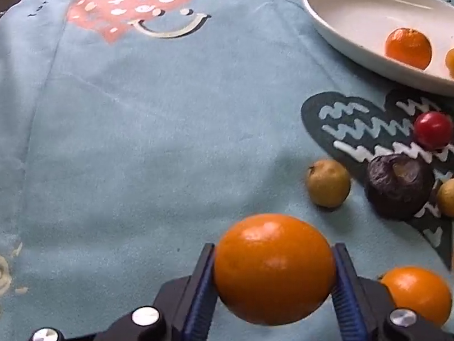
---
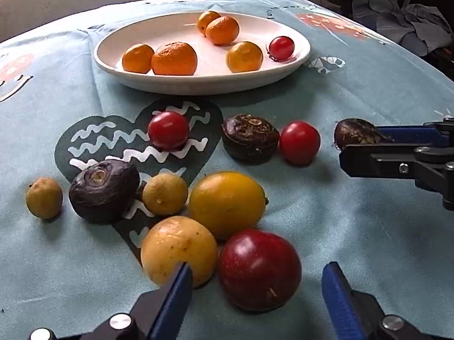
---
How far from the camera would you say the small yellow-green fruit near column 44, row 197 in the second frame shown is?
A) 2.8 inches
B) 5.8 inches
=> B
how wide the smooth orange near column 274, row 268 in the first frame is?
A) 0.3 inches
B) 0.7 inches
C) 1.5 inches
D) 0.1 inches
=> C
